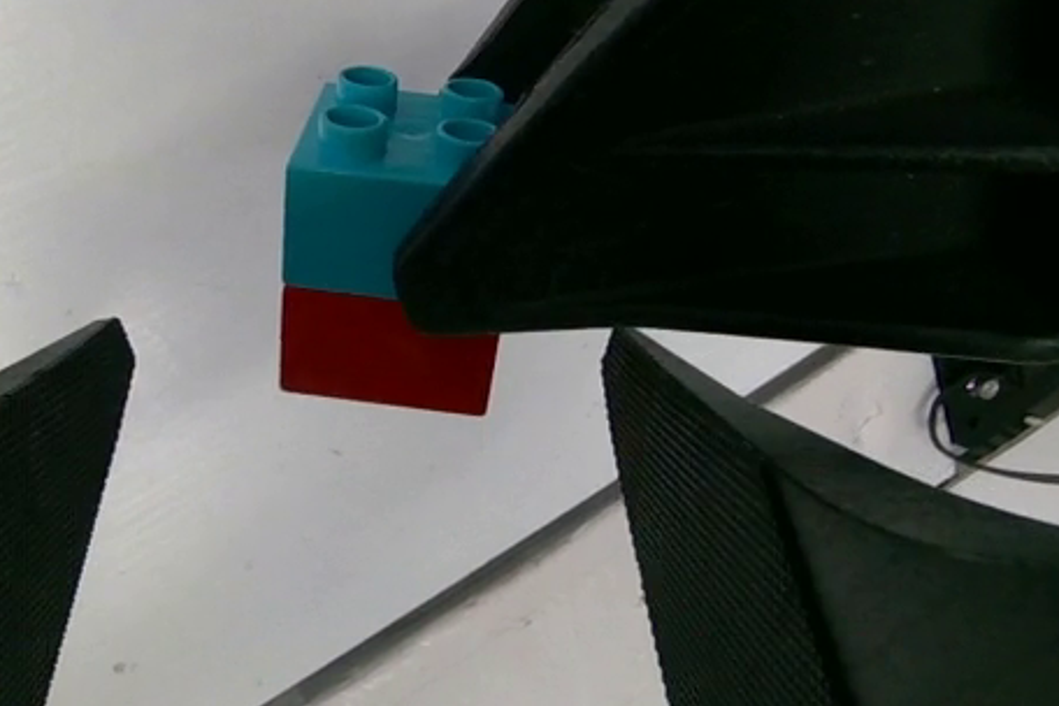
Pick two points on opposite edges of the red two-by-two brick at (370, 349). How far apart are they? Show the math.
Physical span ≈ 3.1 cm
Edge pixels: (282, 338), (494, 366)
Span in the image = √((494 - 282)² + (366 - 338)²) = 214 px
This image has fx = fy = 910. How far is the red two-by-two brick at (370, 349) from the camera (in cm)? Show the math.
Depth = focal length × physical span / span in the image = 910 × 3.1 / 214 = 13.2 cm
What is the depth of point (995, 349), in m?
0.098
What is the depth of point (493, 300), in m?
0.117
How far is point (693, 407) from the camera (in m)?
0.109
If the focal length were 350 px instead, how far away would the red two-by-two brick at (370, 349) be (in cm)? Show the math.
Depth = focal length × physical span / span in the image = 350 × 3.1 / 214 = 5.1 cm
